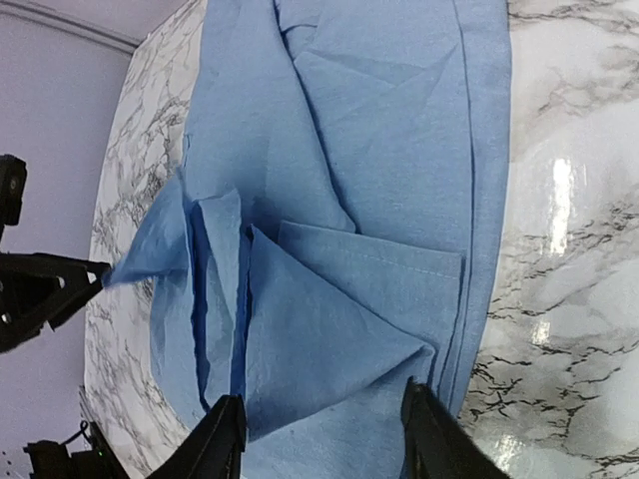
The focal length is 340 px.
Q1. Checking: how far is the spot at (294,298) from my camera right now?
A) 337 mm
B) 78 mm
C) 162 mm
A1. C)

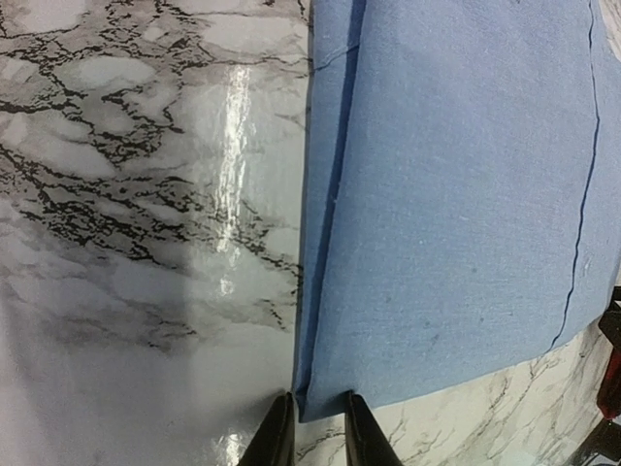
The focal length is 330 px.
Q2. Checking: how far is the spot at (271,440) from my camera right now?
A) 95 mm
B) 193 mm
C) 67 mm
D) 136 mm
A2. C)

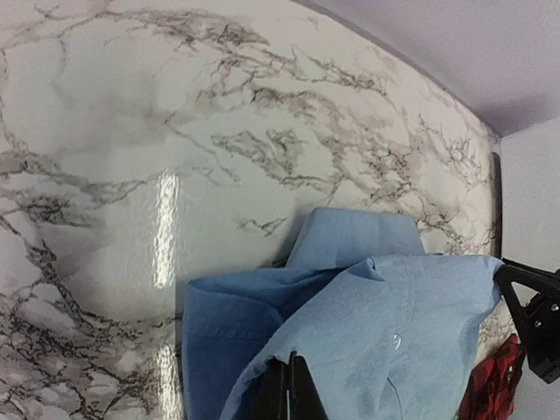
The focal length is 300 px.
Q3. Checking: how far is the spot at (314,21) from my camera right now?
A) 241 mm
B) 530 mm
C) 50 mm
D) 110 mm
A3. A)

